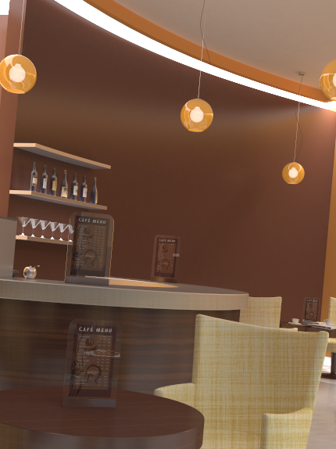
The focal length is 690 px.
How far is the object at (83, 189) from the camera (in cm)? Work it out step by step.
Edge pixels: (85, 176), (82, 201)
Physical span: about 27.7 cm
Span in pixels = sqrt((85 - 82)^2 + (201 - 176)^2) = 25 px
Distance from the camera = focal length * physical span / span in pixels = 690 * 27.7 / 25 = 764.5 cm
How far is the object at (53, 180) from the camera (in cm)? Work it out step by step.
Edge pixels: (54, 167), (51, 195)
Physical span: about 28.0 cm
Span in pixels = sqrt((54 - 51)^2 + (195 - 167)^2) = 28 px
Distance from the camera = focal length * physical span / span in pixels = 690 * 28.0 / 28 = 690.0 cm
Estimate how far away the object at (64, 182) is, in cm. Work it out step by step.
Edge pixels: (65, 170), (63, 198)
Physical span: about 28.3 cm
Span in pixels = sqrt((65 - 63)^2 + (198 - 170)^2) = 28 px
Distance from the camera = focal length * physical span / span in pixels = 690 * 28.3 / 28 = 697.4 cm
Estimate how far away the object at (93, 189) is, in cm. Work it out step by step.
Edge pixels: (95, 177), (93, 204)
Physical span: about 29.3 cm
Span in pixels = sqrt((95 - 93)^2 + (204 - 177)^2) = 27 px
Distance from the camera = focal length * physical span / span in pixels = 690 * 29.3 / 27 = 748.8 cm
